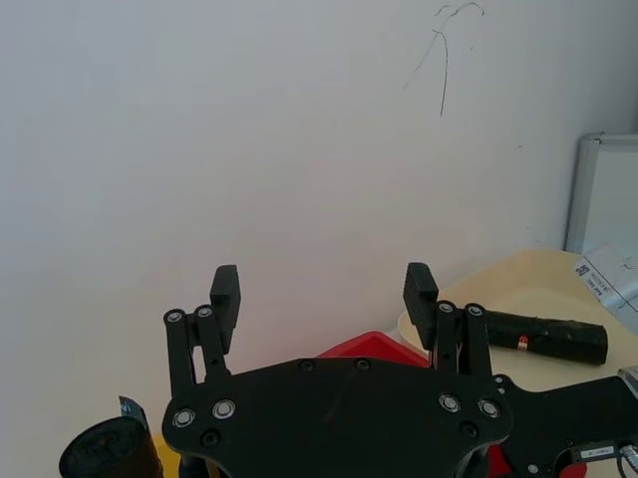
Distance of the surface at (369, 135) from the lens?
From where the picture was taken, the surface at (369, 135) is about 46.4 cm away.
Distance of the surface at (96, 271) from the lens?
From where the picture was taken, the surface at (96, 271) is about 32.9 cm away.
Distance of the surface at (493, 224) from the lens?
From where the picture was taken, the surface at (493, 224) is about 66.8 cm away.
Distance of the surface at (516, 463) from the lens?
From where the picture was taken, the surface at (516, 463) is about 24.4 cm away.
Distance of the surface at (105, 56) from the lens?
From where the picture was taken, the surface at (105, 56) is about 29.4 cm away.
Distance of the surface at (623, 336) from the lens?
From where the picture was taken, the surface at (623, 336) is about 55.2 cm away.
